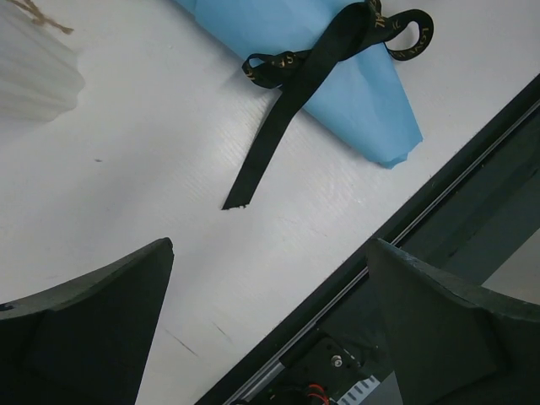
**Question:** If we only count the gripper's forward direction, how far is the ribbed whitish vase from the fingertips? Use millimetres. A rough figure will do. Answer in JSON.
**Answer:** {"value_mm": 148}

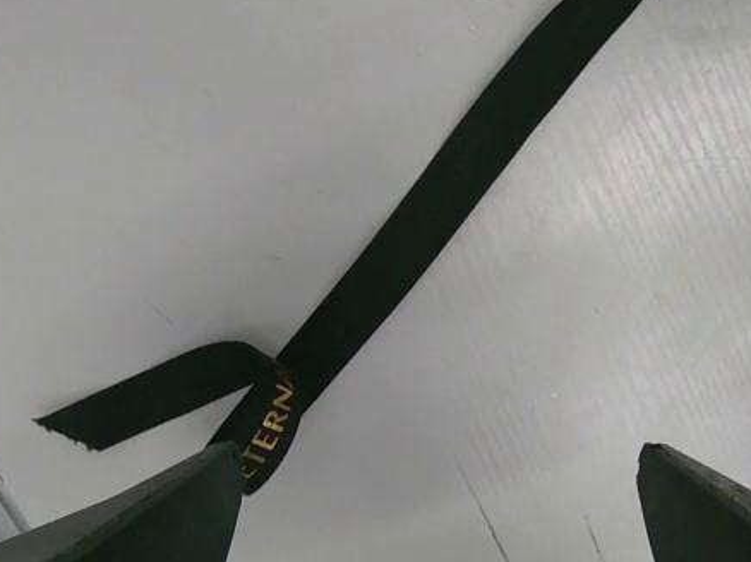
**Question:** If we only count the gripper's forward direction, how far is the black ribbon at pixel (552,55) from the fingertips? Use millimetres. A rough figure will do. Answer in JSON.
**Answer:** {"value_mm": 167}

